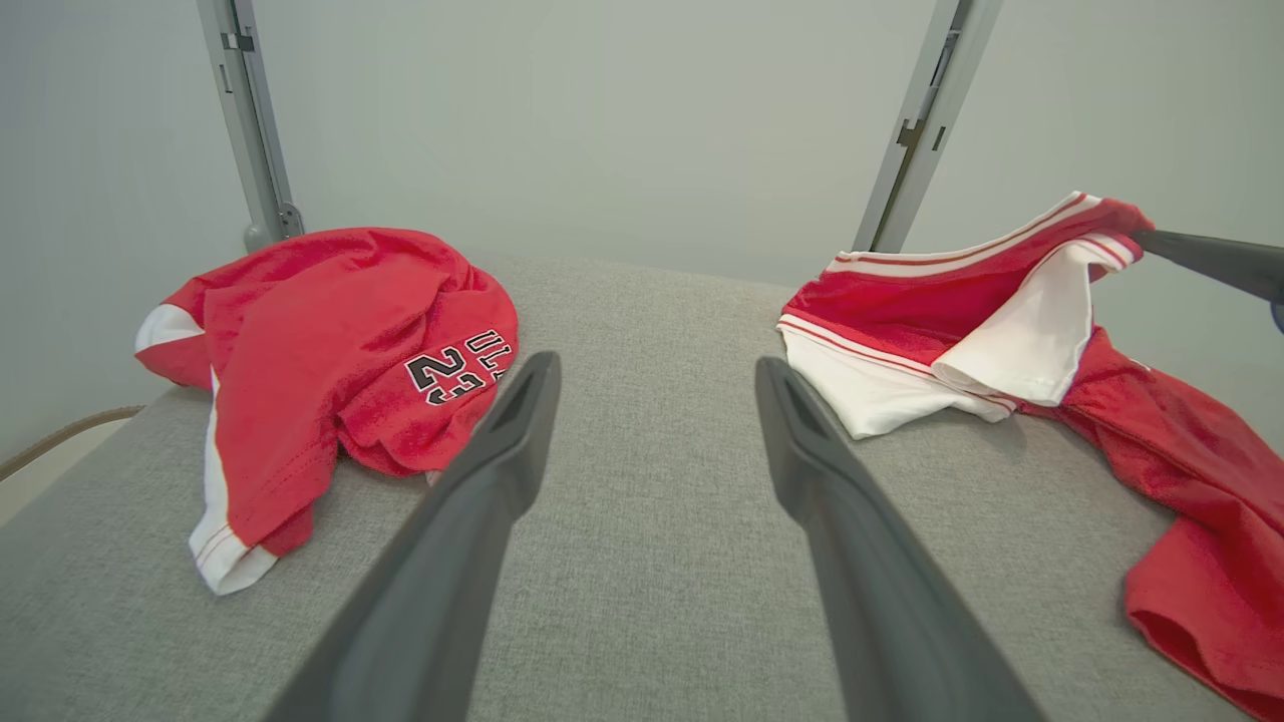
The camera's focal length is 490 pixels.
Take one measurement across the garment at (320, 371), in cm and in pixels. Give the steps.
Real size ≈ 18.3 cm
Edges: (206, 440), (484, 273)
Size in pixels = √((484 - 206)² + (440 - 273)²) = 324 px
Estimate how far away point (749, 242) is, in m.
0.814
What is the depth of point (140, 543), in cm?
19.2
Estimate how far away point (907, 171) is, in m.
0.747
